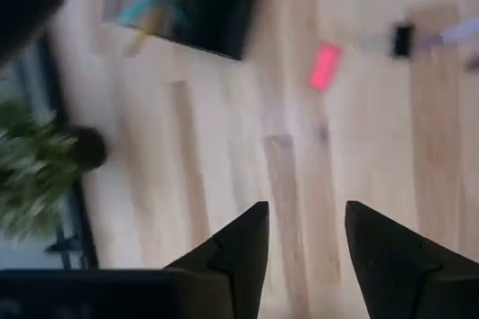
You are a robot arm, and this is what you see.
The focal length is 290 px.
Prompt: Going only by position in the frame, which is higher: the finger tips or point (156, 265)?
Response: The finger tips are higher in the frame.

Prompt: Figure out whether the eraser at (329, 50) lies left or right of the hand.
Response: Compared with the jaws, the eraser at (329, 50) is off to the right.

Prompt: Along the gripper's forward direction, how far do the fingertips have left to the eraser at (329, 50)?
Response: The along-axis distance from the fingertips to the eraser at (329, 50) works out to 248mm.

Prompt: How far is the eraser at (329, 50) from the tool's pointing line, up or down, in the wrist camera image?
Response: In the wrist camera image, the vertical offset of the eraser at (329, 50) from the gripper's pointing line is 64mm up.

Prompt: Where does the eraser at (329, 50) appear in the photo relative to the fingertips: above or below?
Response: The eraser at (329, 50) appears above the fingertips in the photo.

